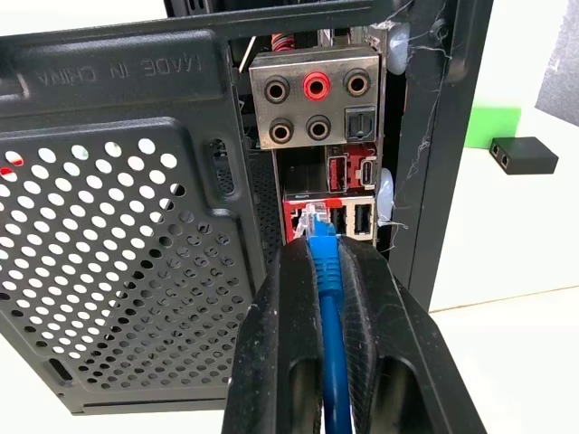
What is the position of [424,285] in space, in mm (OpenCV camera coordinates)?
(56, 28, 143)

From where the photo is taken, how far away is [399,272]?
14.0 cm

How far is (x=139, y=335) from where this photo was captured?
162 millimetres

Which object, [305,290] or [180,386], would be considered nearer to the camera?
[305,290]

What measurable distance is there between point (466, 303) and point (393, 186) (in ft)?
0.518

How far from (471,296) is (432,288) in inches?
4.76

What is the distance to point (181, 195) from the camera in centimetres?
12.2

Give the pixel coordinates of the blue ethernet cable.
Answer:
(327, 276)

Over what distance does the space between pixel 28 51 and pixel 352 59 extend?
0.291 feet

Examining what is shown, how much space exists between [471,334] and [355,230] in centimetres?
13.7

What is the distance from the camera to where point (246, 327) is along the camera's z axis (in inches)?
2.67

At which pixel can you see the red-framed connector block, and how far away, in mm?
[348,217], 132 mm

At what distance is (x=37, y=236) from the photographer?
0.130m

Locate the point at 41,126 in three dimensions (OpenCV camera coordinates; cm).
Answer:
(-7.5, -2.8, 10.8)

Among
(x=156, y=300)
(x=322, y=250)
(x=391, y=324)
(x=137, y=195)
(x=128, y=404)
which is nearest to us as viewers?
(x=391, y=324)

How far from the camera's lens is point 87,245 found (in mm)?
133

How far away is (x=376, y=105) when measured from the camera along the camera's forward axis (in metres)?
0.109

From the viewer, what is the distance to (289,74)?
4.11 inches
